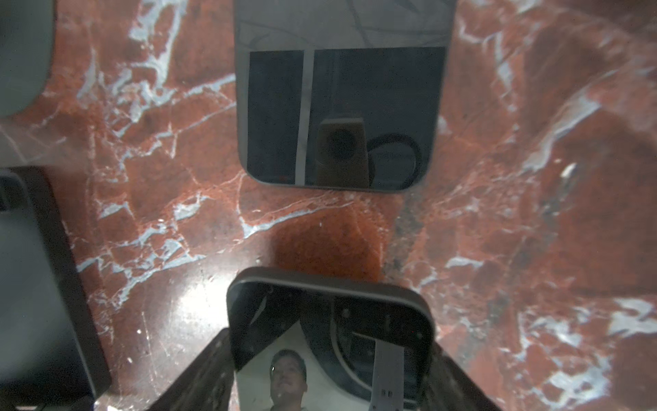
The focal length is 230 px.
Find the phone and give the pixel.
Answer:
(330, 320)

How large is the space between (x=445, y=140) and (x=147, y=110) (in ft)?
0.387

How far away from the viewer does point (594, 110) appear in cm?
8.2

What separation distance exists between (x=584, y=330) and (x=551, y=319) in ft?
0.049

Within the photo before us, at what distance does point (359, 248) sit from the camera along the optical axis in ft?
0.325

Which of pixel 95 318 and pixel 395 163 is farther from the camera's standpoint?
pixel 95 318

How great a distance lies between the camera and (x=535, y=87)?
0.082m

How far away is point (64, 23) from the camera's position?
0.089 m

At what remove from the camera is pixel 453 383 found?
0.065m

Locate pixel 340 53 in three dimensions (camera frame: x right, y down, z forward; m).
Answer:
(0.007, -0.049, 0.079)

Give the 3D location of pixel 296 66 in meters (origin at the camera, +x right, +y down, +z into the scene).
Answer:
(-0.008, -0.046, 0.081)

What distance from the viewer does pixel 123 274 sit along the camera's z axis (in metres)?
0.111

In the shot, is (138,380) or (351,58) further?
(138,380)

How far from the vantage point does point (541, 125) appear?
3.32 inches

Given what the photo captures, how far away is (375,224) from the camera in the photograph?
96 mm

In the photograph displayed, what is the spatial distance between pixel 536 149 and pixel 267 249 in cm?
11.2

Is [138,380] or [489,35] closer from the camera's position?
[489,35]

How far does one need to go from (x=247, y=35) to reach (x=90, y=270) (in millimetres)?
124
